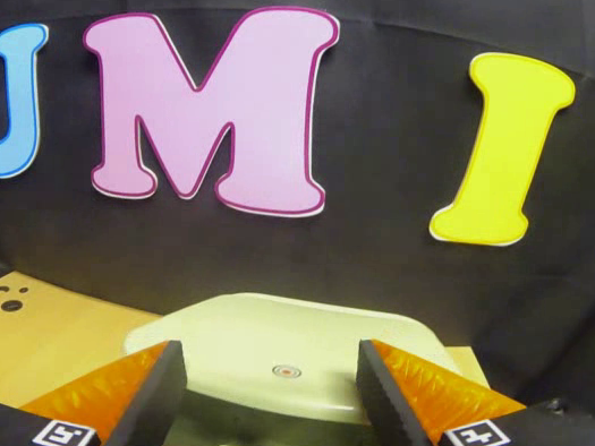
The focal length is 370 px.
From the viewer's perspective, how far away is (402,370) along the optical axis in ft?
0.410

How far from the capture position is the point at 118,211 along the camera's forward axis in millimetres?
522

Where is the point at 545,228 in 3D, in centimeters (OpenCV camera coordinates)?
(37.2, 1.8, 45.0)

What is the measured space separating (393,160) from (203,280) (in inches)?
14.47

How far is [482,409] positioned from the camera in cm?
8.8

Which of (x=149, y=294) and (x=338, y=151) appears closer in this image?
(x=338, y=151)

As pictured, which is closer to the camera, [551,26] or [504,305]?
[551,26]

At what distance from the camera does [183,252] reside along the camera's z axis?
0.551m

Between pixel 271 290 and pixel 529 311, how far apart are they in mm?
464

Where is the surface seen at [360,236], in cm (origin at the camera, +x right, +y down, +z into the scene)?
(8.8, 2.1, 49.6)

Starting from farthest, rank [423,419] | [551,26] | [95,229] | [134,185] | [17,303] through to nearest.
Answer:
[17,303] → [95,229] → [134,185] → [551,26] → [423,419]

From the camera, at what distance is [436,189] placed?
44.6cm

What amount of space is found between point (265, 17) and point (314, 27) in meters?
0.060

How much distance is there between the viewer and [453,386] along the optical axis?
10.7 centimetres

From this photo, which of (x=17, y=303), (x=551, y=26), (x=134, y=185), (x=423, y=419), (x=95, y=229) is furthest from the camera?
(x=17, y=303)

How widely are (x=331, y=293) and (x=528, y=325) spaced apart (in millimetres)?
391

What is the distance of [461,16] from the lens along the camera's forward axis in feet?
1.083

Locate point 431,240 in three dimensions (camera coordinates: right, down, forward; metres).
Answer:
(0.188, 0.031, 0.485)

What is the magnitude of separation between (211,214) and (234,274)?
0.123 m

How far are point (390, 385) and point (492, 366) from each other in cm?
68.3

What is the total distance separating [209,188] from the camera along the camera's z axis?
0.480m

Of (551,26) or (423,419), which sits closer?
(423,419)

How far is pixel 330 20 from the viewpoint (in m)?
0.355
